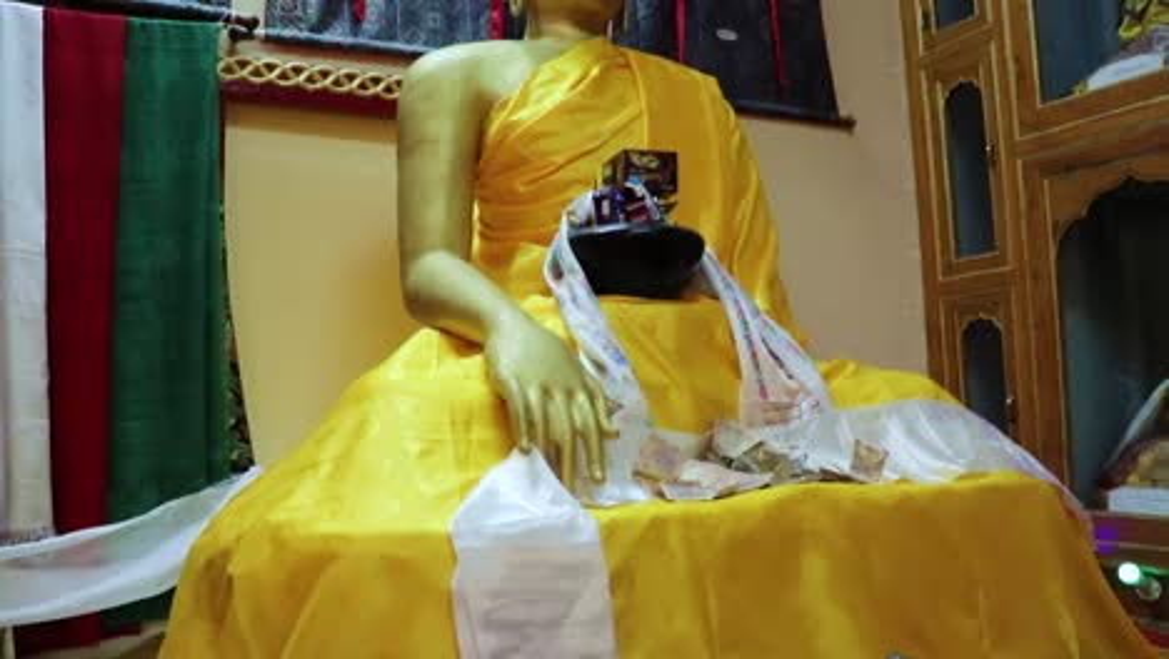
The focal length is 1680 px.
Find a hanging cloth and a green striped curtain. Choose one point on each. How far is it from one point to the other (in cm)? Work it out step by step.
Hanging cloth: at (78, 275), depth ≈ 291.3 cm
Green striped curtain: at (166, 280), depth ≈ 298.3 cm
Gap across the image ≈ 13.5 cm
Depth gap = 298.3 − 291.3 = 7.0 cm
Distance = √(gap across the image² + depth gap²) = √(13.5² + 7.0²) = 15.2 cm
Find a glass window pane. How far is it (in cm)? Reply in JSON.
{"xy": [970, 173], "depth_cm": 376.5}
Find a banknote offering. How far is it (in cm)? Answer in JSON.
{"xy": [720, 465], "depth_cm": 236.0}
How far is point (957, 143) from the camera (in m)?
3.789
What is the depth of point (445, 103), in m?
2.734
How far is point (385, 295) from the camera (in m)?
3.299
